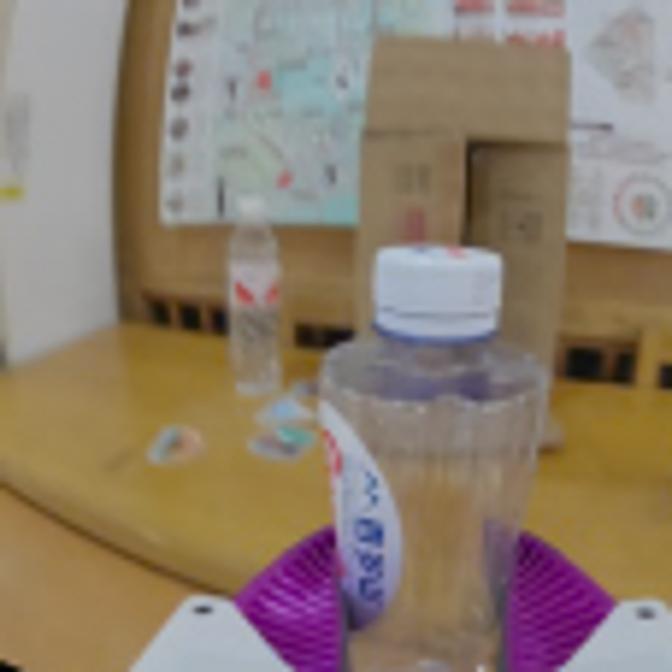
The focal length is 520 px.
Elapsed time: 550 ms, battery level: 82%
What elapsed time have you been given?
The elapsed time is 550 ms.

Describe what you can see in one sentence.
A clear plastic bottle with a white cap is between my purple gripper fingers, with a wooden table, another clear bottle, a cardboard box and some posters on the wall behind it.

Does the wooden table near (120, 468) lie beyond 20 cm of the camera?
Yes

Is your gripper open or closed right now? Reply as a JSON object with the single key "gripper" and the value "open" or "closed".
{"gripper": "closed"}

